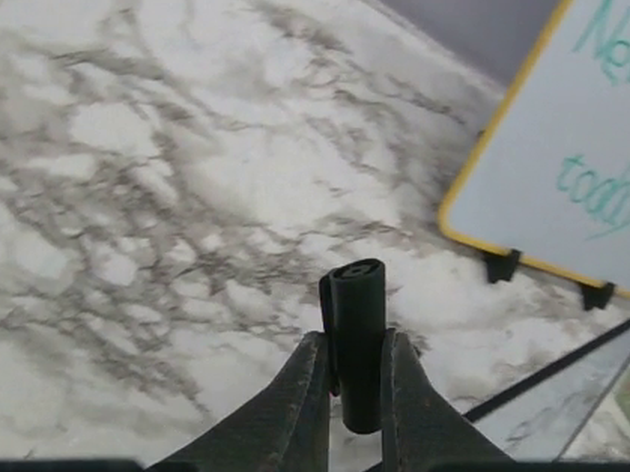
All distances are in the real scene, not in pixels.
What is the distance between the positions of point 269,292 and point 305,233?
6.1cm

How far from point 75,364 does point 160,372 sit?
0.05 m

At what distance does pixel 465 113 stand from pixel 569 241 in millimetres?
171

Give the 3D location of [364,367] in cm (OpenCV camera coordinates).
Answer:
(1.1, 2.9, 14.4)

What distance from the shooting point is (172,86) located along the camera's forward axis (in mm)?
490

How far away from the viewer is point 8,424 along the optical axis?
0.36 meters

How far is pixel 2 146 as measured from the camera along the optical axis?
1.350ft

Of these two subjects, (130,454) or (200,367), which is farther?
(200,367)

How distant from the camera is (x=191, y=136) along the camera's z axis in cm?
48.3

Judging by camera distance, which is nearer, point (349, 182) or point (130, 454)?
point (130, 454)

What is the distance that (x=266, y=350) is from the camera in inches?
17.93

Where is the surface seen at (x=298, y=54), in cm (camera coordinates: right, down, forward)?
(-1.2, -15.4, 56.8)

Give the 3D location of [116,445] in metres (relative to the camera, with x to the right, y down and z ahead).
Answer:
(-0.113, 0.121, 0.384)

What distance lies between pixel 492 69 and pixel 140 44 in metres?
0.39

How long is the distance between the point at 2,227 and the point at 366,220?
10.53 inches

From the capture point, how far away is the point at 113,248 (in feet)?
1.39

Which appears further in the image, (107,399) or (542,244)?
(542,244)

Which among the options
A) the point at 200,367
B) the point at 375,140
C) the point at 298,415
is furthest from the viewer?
the point at 375,140

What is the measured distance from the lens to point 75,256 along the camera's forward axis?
41.1cm

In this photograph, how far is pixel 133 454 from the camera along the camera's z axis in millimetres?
387

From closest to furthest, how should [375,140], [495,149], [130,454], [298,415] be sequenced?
[298,415] < [130,454] < [495,149] < [375,140]

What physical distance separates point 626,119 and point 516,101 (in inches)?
4.69

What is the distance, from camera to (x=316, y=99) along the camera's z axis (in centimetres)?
56.2
